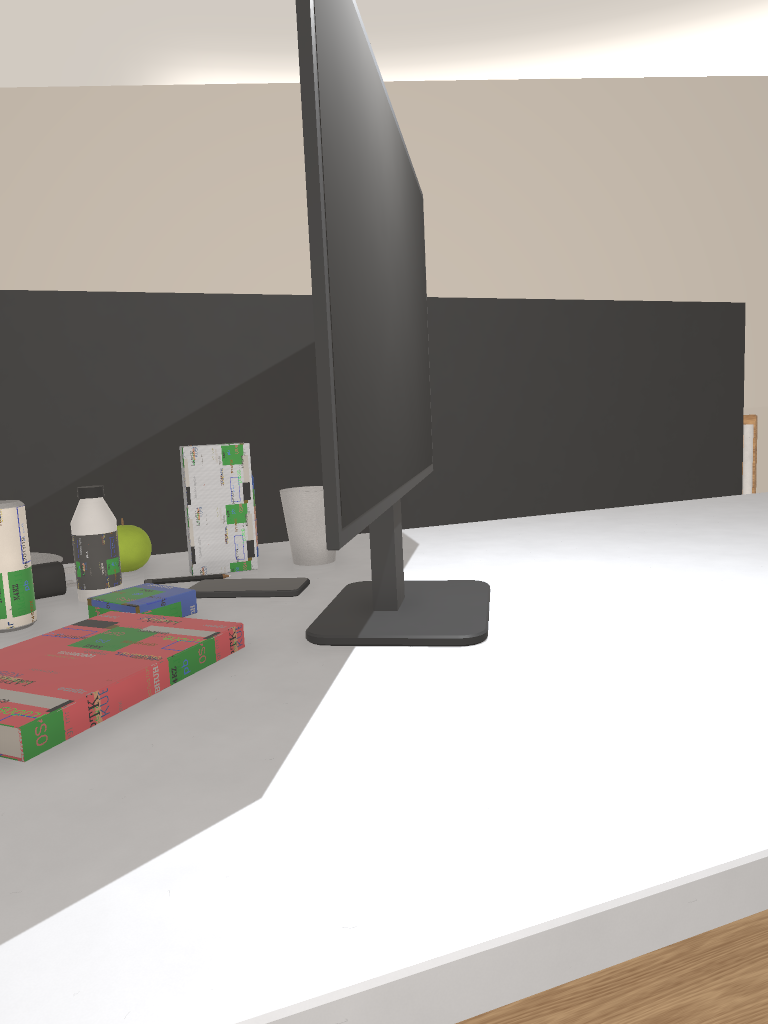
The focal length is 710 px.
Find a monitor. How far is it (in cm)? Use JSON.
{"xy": [370, 339], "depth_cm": 54.5}
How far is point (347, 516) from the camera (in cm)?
44.9
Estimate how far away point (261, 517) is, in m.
1.374
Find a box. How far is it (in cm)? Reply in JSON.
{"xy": [219, 508], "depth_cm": 97.9}
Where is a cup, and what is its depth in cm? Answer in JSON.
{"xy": [306, 525], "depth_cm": 100.3}
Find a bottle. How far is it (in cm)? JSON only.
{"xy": [95, 545], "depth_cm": 85.0}
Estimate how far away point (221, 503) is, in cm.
97.9
